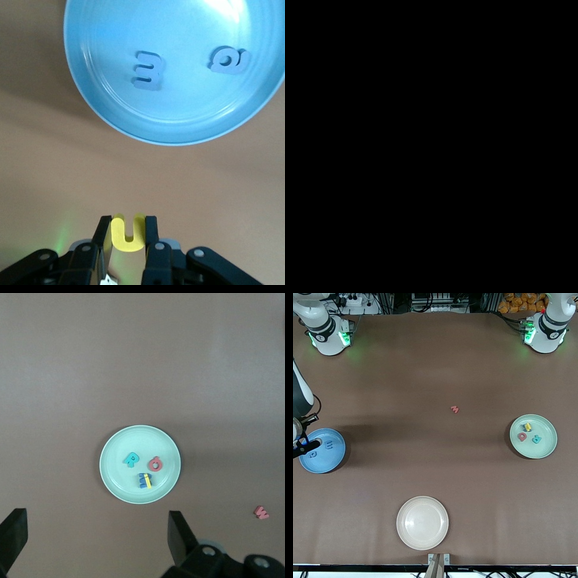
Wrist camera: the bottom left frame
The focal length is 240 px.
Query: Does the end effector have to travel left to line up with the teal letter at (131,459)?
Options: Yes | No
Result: No
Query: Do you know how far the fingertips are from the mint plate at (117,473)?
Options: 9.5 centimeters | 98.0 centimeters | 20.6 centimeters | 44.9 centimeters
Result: 44.9 centimeters
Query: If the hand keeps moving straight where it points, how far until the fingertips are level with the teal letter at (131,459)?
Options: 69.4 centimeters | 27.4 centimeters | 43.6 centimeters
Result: 43.6 centimeters
